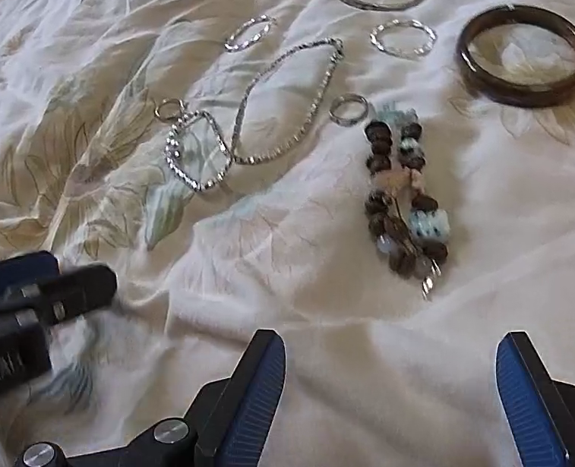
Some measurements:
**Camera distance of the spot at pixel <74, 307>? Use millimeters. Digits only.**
169

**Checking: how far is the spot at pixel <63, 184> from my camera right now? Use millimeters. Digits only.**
277

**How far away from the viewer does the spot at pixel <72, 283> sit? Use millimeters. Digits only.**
170

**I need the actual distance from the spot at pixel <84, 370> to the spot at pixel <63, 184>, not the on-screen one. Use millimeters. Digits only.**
136

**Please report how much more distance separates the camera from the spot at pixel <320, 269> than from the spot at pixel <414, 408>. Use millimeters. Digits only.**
36

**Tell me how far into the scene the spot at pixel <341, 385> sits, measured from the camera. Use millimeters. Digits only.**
153

